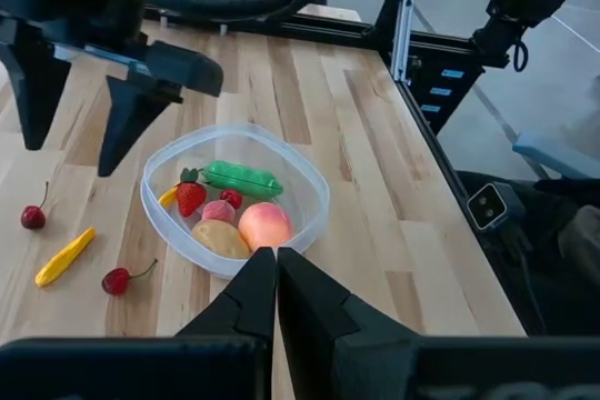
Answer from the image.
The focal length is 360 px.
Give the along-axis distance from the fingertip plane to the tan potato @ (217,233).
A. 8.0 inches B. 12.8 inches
A. 8.0 inches
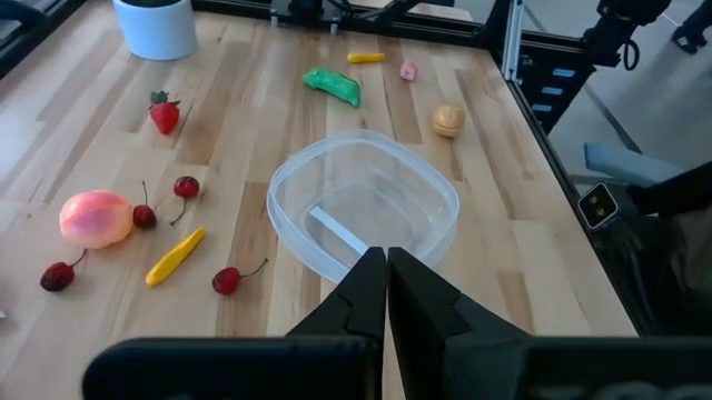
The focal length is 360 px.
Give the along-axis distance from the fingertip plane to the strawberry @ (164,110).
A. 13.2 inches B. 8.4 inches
A. 13.2 inches
